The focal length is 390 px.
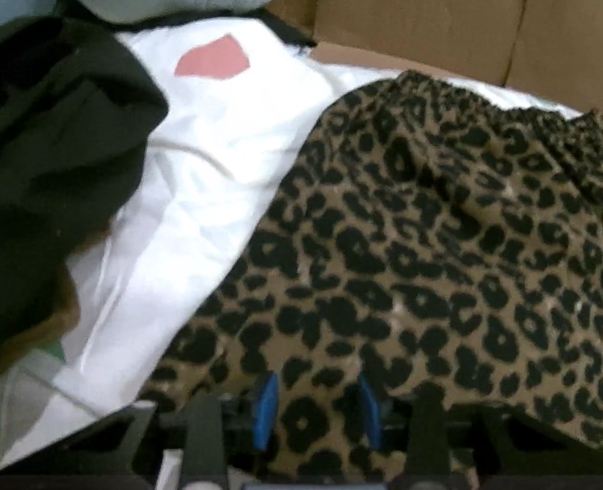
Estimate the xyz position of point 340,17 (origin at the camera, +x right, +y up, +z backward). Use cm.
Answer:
(5.4, 34.4, -50.4)

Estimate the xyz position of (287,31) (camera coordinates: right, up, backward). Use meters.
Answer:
(-0.020, 0.276, -0.442)

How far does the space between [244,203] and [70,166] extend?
0.405ft

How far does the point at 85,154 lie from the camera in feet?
0.50

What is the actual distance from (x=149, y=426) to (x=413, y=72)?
38.4cm

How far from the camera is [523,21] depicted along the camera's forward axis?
1.253ft

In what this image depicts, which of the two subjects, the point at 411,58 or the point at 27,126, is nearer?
the point at 27,126

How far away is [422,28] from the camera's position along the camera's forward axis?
45.8cm

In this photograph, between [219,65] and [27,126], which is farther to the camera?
[219,65]

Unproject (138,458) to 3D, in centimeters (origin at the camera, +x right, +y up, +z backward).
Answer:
(-3.4, -4.2, -6.5)

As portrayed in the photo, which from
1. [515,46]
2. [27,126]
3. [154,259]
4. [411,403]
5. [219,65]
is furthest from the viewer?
[515,46]

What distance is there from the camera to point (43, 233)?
133 millimetres

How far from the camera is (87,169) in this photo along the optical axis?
15.5 centimetres

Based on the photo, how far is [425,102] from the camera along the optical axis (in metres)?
0.32

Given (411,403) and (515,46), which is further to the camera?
(515,46)

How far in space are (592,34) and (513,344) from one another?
464 mm

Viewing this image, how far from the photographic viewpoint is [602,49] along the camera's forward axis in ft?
1.15

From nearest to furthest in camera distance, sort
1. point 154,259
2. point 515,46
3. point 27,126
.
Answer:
point 27,126, point 154,259, point 515,46

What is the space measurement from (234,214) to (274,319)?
0.271 ft

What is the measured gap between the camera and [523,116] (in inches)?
12.81

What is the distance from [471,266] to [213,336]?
0.501 ft

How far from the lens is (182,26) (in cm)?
34.0

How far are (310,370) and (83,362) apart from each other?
0.383 feet
